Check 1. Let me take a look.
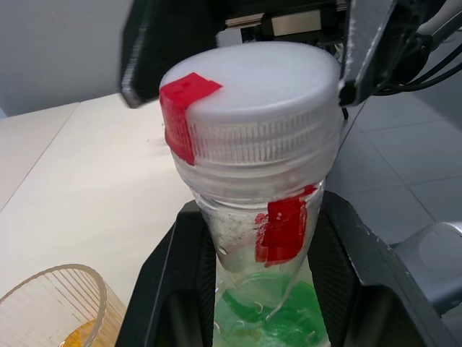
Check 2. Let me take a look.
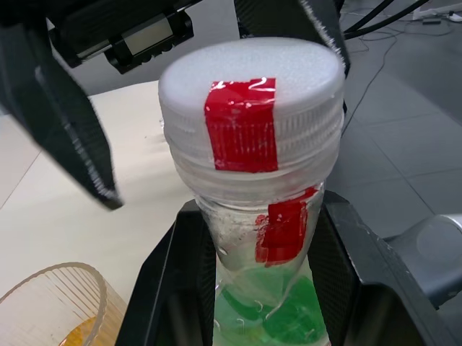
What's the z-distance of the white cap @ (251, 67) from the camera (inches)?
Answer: 2.3 in
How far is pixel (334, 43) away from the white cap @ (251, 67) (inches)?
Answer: 0.8 in
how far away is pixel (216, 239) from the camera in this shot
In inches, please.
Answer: 2.7 in
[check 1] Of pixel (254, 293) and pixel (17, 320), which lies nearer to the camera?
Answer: pixel (254, 293)
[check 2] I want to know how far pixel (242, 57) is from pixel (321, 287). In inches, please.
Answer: 2.3 in
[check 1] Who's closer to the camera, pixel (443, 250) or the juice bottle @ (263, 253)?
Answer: the juice bottle @ (263, 253)
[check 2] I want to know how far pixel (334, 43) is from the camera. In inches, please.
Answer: 2.5 in
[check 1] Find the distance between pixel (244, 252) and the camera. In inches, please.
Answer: 2.7 in
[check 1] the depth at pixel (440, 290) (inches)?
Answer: 12.5 in
